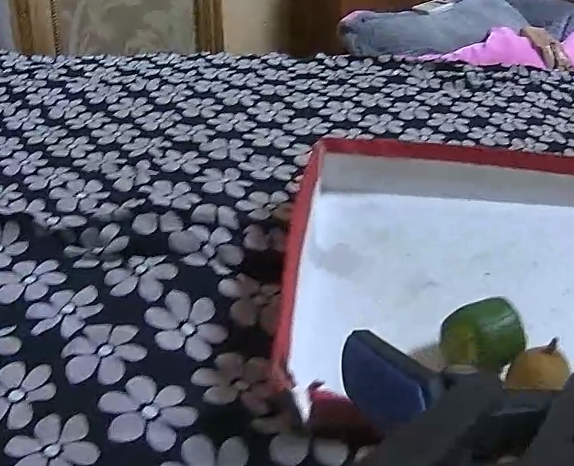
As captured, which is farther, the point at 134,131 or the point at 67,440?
the point at 134,131

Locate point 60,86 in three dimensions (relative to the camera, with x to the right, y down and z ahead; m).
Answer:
(-0.215, -0.141, 0.527)

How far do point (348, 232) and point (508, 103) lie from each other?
0.309 metres

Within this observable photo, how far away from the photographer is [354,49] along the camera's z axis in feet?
3.778

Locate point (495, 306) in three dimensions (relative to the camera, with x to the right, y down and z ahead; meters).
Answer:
(0.087, 0.031, 0.235)

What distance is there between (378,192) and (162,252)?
0.137 metres

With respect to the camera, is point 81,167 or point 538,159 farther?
point 81,167

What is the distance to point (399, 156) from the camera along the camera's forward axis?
347 mm

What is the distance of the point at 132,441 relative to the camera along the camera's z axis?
20.2 cm

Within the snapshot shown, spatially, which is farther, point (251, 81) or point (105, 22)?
point (105, 22)

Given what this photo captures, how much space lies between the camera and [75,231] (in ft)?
1.014

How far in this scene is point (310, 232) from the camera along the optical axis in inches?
12.22

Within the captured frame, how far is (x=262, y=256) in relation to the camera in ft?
0.997

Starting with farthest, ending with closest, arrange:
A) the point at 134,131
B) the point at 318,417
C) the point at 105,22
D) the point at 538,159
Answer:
the point at 105,22, the point at 134,131, the point at 538,159, the point at 318,417

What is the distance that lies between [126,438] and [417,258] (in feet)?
0.579

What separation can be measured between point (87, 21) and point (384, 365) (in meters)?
0.929

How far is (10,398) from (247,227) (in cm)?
15.8

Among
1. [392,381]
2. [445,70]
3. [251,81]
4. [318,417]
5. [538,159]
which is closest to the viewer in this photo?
[392,381]

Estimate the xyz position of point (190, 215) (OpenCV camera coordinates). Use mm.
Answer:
(-53, -10, 321)

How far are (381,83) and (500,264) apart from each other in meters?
0.305

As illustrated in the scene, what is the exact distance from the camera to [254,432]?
0.207 meters

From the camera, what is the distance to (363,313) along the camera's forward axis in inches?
10.67

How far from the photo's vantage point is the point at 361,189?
354 mm
